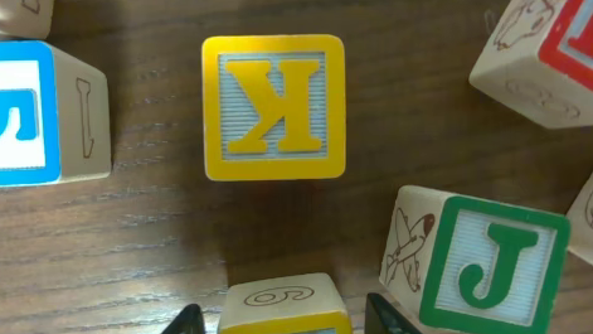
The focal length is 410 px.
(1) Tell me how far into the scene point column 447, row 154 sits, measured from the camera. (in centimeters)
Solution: 12.1
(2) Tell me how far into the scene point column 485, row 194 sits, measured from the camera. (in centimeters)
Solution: 12.2
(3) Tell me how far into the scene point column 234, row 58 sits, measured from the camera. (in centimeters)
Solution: 8.6
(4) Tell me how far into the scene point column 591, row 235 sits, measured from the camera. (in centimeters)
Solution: 11.1
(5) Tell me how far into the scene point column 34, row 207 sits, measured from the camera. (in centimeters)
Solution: 11.2
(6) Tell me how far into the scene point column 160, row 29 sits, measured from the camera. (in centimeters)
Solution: 11.4
